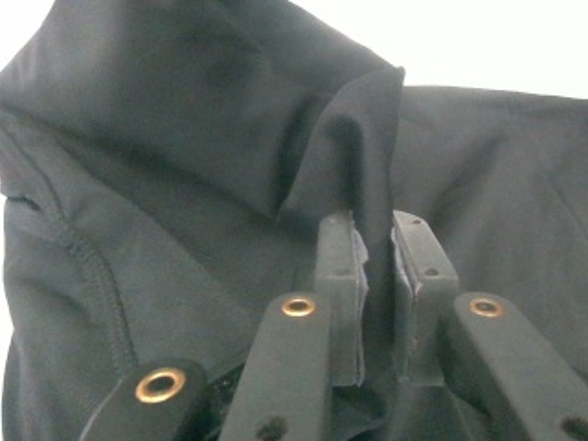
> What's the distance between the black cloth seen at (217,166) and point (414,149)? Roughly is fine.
Around 106 mm.
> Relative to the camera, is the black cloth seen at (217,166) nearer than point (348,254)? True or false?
False.
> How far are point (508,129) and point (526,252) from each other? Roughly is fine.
Around 87 mm.
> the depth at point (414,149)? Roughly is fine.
Around 210 mm.
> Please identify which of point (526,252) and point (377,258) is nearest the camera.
Point (377,258).
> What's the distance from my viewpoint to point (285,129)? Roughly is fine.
Around 171 mm.
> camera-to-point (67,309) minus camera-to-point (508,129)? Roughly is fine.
Around -107 mm.
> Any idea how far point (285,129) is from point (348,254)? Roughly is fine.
Around 98 mm.
